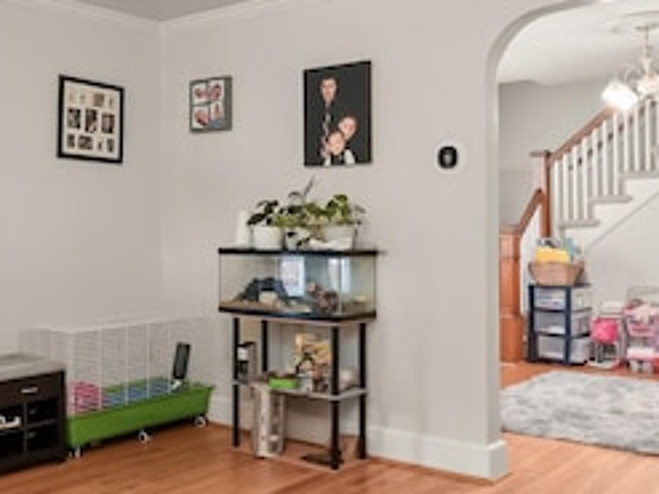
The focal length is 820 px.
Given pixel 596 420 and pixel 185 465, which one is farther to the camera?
pixel 596 420

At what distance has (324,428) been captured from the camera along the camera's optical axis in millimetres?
4719

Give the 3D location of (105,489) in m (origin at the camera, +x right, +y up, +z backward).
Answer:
(-1.08, -1.16, -3.85)

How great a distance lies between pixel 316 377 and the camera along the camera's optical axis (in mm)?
4474

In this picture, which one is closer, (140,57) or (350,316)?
(350,316)

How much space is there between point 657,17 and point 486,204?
8.34 ft

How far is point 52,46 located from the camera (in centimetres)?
474

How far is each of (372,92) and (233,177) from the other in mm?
1121

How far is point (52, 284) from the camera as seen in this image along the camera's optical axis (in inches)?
188

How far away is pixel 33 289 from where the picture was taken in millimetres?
4679

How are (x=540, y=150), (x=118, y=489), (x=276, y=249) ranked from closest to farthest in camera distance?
(x=118, y=489) < (x=276, y=249) < (x=540, y=150)

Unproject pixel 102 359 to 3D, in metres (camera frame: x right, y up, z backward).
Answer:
(-1.30, -0.64, -4.58)

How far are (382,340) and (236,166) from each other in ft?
4.78

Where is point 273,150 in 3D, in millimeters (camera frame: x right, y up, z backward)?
(-352, 582, -4926)

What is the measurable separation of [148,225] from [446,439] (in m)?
2.41

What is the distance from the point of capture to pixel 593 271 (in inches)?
323

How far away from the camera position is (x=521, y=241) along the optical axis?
8.21 metres

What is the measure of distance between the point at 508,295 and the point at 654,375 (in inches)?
57.9

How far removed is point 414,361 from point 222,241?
5.00ft

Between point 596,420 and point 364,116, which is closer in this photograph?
point 364,116

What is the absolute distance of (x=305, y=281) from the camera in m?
4.57

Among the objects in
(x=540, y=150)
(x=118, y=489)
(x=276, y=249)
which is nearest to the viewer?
(x=118, y=489)

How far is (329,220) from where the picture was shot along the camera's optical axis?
4512 mm
